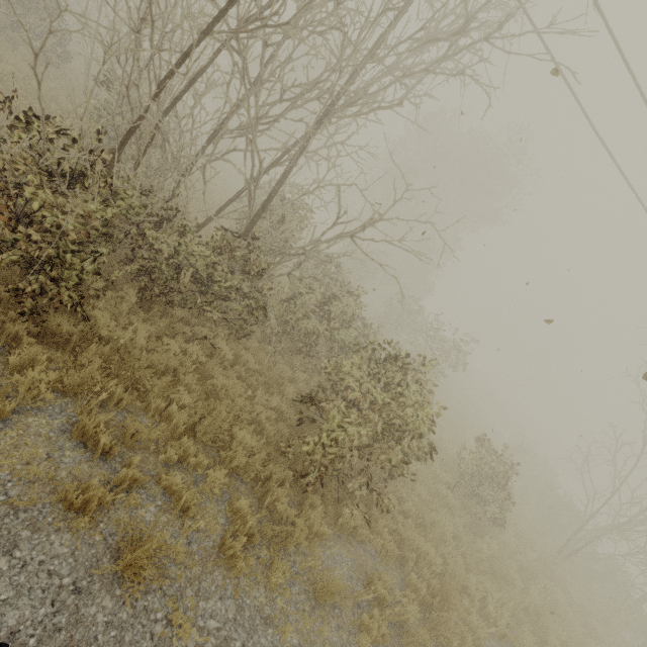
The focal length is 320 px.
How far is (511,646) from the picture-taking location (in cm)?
728

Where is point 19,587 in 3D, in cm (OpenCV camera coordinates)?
(-270, 235, 287)

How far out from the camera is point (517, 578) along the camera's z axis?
9375 millimetres

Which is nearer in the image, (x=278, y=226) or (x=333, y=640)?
(x=333, y=640)

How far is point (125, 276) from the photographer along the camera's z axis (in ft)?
22.8

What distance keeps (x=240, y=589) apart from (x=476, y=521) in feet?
30.2

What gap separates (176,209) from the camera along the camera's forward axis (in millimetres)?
6609

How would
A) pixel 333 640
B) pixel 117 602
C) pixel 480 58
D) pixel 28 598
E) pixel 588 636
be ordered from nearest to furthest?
pixel 28 598
pixel 117 602
pixel 333 640
pixel 480 58
pixel 588 636

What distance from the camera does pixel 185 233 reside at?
281 inches

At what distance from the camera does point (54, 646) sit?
9.08 ft

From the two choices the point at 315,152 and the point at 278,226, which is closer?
the point at 315,152

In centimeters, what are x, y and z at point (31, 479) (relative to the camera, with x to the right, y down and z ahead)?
(-312, 167, 346)

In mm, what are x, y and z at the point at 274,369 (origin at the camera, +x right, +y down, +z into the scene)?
(-1256, 1179, 8289)

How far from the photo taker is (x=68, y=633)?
2.88 meters

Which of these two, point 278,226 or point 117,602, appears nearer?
point 117,602

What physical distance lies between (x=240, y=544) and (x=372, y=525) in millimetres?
3749

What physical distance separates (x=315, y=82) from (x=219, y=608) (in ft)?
27.6

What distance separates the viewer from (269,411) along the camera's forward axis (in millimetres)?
7219

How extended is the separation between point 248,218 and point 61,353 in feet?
14.5

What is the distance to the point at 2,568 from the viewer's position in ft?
9.45

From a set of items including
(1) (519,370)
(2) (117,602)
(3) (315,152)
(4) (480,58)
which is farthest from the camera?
(1) (519,370)

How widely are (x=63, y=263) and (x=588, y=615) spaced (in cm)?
1898

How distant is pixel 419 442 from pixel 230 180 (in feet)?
79.2
